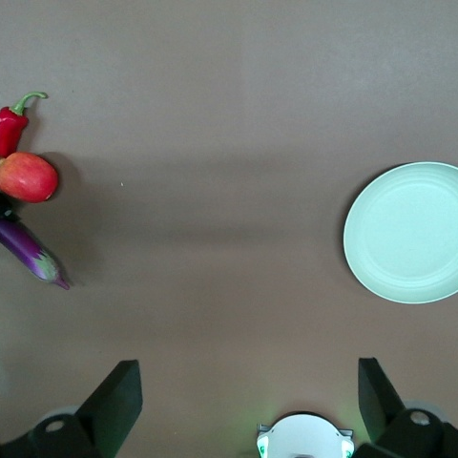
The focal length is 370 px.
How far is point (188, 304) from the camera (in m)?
0.653
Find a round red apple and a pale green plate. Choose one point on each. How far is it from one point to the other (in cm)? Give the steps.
Round red apple: at (25, 176), depth ≈ 53.8 cm
Pale green plate: at (421, 229), depth ≈ 56.5 cm
Offset across the image ≈ 59.7 cm
Depth offset = 56.5 - 53.8 = 2.7 cm
Straight-line distance = √(offset across the image² + depth offset²) = √(59.7² + 2.7²) = 59.8 cm
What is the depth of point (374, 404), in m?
0.123
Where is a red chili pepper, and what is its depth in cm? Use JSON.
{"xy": [1, 140], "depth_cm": 54.9}
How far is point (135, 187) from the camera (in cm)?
59.4
